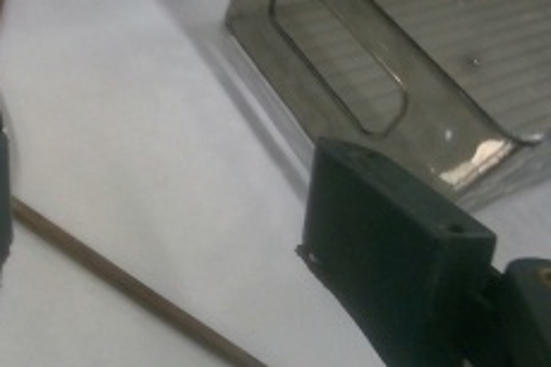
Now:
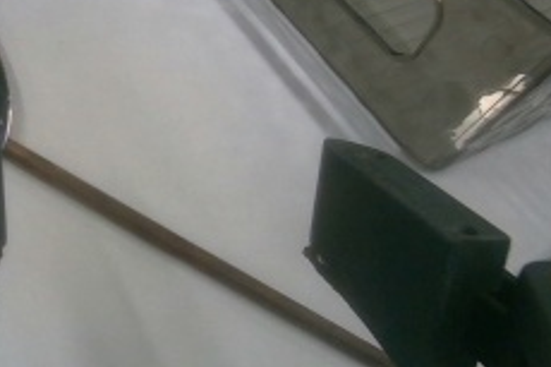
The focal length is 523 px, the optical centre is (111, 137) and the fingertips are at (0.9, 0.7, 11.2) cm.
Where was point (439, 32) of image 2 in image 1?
[404, 117]
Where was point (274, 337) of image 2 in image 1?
out of view
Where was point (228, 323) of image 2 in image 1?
out of view
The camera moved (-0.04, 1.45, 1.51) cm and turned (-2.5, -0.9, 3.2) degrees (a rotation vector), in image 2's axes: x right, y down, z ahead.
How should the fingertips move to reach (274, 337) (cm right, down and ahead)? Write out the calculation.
Match in image 1: out of view, so can't triangulate
Depth by eye ≈ 16.9 cm
Right of the camera = (x - centre x) * depth / focal length = (274 - 111) * 16.9 / 523 = 5.3 cm
Down from the camera = (y - centre y) * depth / focal length = (337 - 137) * 16.9 / 523 = 6.5 cm
Offset = (right, down, depth) - fingertips = (5.3, 6.5, 16.9) - (0.9, 0.7, 11.2) = (4.4, 5.8, 5.7) cm
Between the fingers? no
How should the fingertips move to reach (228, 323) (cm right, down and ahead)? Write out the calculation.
Match in image 1: out of view, so can't triangulate
Depth by eye ≈ 17.0 cm
Right of the camera = (x - centre x) * depth / focal length = (228 - 111) * 17.0 / 523 = 3.8 cm
Down from the camera = (y - centre y) * depth / focal length = (323 - 137) * 17.0 / 523 = 6.0 cm
Offset = (right, down, depth) - fingertips = (3.8, 6.0, 17.0) - (0.9, 0.7, 11.2) = (2.9, 5.3, 5.8) cm
Between the fingers? no
